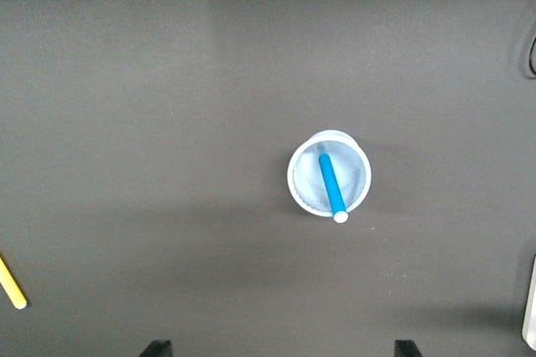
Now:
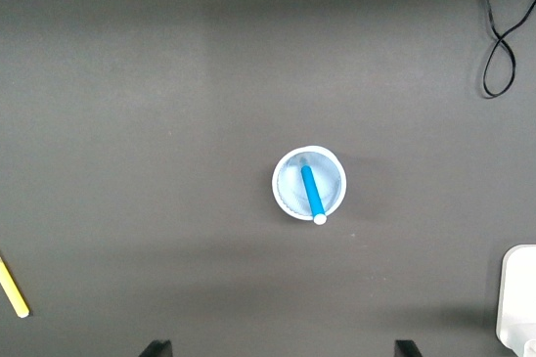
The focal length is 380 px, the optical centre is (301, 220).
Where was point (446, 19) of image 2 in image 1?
out of view
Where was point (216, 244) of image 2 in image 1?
[224, 235]
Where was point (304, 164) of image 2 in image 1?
[322, 152]
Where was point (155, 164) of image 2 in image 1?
[156, 149]
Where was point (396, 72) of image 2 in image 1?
[429, 47]
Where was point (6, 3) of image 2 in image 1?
out of view
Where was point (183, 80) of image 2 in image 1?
[186, 54]
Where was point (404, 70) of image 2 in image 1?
[438, 45]
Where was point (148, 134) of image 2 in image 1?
[148, 115]
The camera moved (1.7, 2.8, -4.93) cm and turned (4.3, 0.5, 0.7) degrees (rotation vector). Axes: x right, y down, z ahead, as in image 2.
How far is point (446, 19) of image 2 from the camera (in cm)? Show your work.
Match in image 1: out of view, so can't triangulate
Depth by eye ~ 49.9 cm
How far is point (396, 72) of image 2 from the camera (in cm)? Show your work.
Match in image 1: (429, 47)
Lens distortion: small
Without the rotation = (429, 47) rotated by (-4.3, -0.5, -0.7) degrees = (420, 79)
Shift in x = 420 - 396 = 24 px
Pixels from centre = 420 - 301 = 119 px
Depth = (focal length * move right - pixels from centre * move ahead) / shift = (380 * 1.7 - 119 * (-4.93)) / 24 = (646 - (-586.67)) / 24 = 1232.67 / 24 = 51.4 cm
